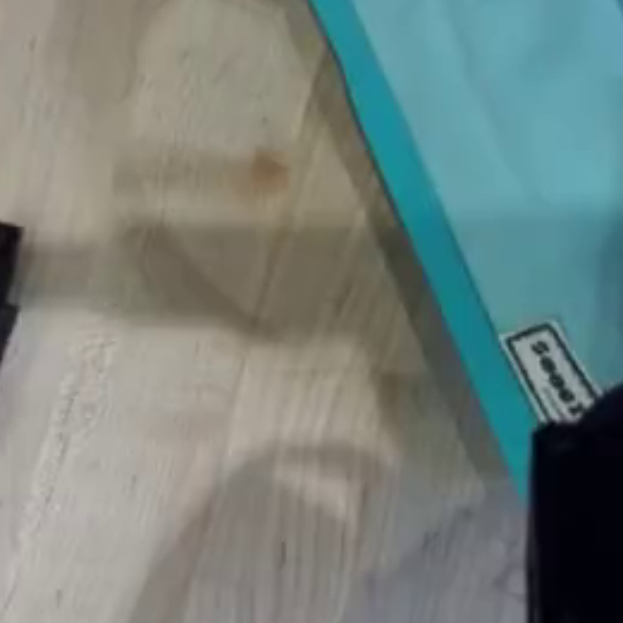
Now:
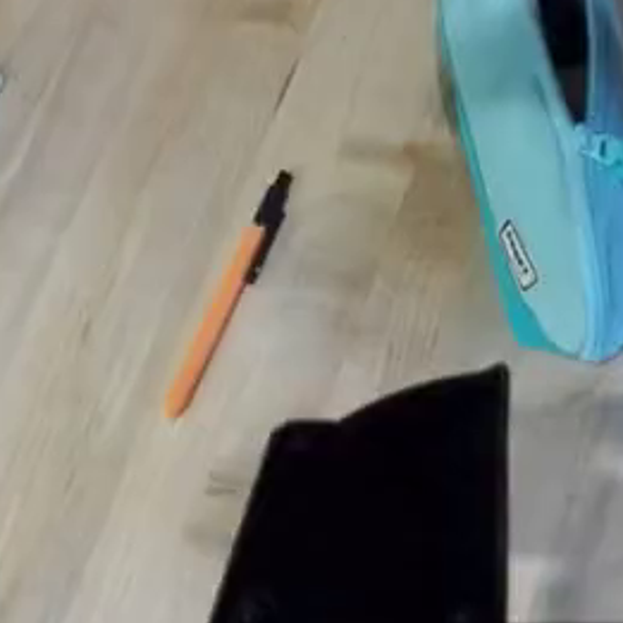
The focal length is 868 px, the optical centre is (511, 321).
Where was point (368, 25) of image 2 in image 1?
out of view
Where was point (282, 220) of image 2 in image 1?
[12, 321]
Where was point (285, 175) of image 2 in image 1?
[4, 230]
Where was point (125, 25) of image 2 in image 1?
out of view
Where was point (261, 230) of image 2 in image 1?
out of view
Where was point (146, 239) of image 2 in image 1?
out of view
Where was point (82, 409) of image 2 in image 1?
out of view
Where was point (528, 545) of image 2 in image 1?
out of view
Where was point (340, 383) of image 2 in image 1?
out of view
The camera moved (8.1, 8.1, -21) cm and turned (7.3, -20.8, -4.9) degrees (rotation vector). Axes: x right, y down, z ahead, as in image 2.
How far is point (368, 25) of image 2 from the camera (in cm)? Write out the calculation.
Same point in image 1: out of view, so can't triangulate
Depth ≈ 49.3 cm
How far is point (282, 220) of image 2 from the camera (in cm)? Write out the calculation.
Same point in image 1: (12, 321)
Lens distortion: small
Corrected for the turn = (12, 321) rotated by (-7.3, 20.8, 4.9) degrees = (368, 401)
Disparity in y = 401 - 220 = 181 px
Pixels from centre = 401 - 321 = 80 px
Depth = (focal length · move down - pixels from centre · move ahead) / disparity = (868 · 8.1 - 80 · (-21)) / 181 = (7030.8 - (-1680)) / 181 = 8710.8 / 181 = 48.1 cm
